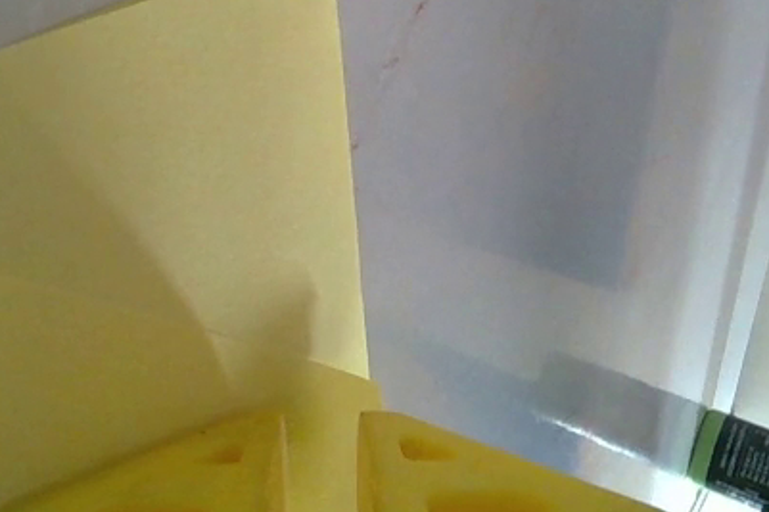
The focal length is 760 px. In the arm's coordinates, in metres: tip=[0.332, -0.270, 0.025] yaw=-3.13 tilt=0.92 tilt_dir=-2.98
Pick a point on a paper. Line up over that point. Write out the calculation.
Paper: at (33, 261)
Going straight down, the gripper lands at: (279, 430)
Offset right in the image: about -0.030 m
Offset up in the image: about 0.034 m
Image right, in the arm's axes = (cos(yaw), sin(yaw)) = (cos(-3.13), sin(-3.13)) = (-1.000, -0.012)
Image up, in the arm's axes = (-sin(yaw), cos(yaw)) = (0.012, -1.000)
Move = offset right * image right + offset up * image up = -0.030 * (-1.000, -0.012) + 0.034 * (0.012, -1.000) = (0.030, -0.034) m
New position = tip + move = (0.332, -0.270) + (0.030, -0.034) = (0.362, -0.304) m
Length of the move = sqrt(0.030^2 + (-0.034)^2) = 0.045 m
Lined up to begin with (within 0.02 m)? 0.045 >= 0.02, so no
